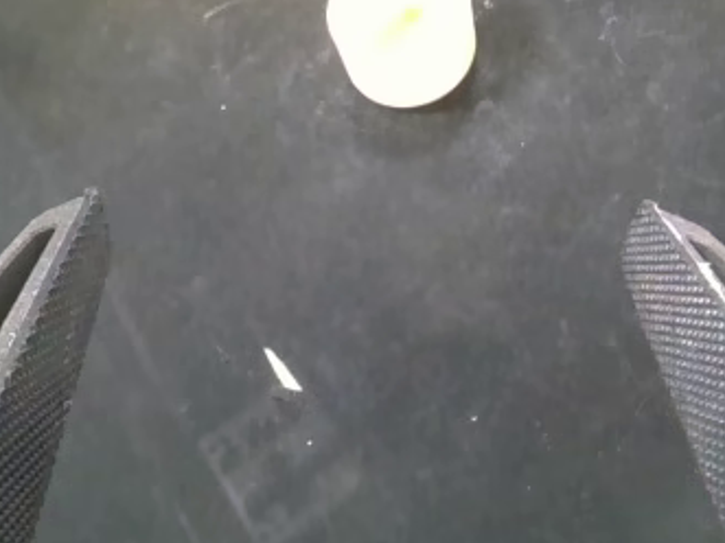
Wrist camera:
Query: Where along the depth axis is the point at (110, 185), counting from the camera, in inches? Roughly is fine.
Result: 13 in.
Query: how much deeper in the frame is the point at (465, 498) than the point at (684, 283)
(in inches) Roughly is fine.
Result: 5 in.
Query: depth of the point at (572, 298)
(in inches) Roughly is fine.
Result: 10 in.
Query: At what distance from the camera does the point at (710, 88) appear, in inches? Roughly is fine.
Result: 11 in.
